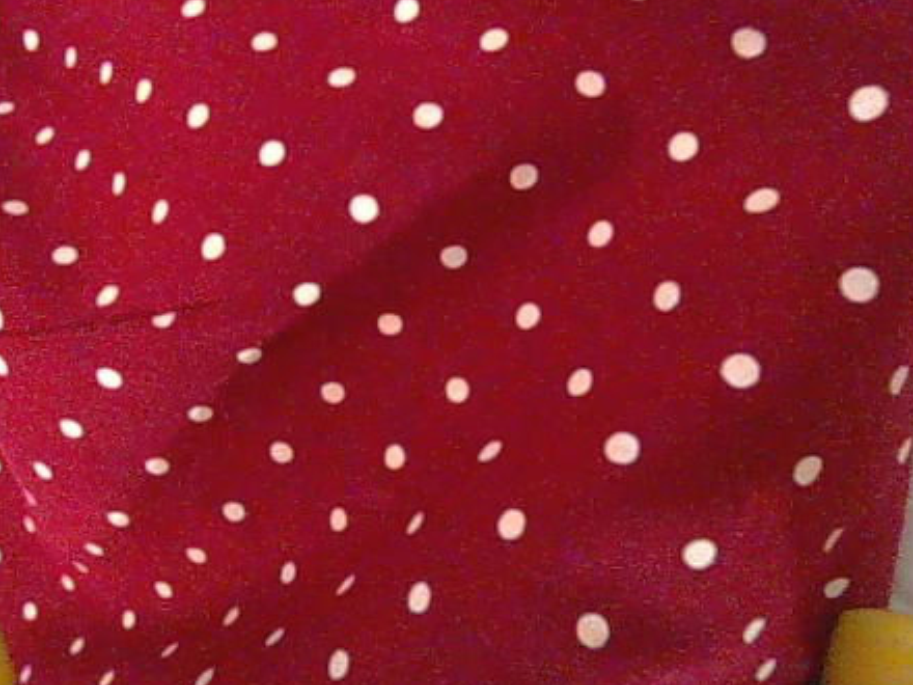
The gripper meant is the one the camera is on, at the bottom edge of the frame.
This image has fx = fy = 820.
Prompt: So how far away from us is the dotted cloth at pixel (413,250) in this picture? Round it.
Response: 11 cm

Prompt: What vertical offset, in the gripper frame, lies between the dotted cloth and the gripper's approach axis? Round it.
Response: 4 cm up

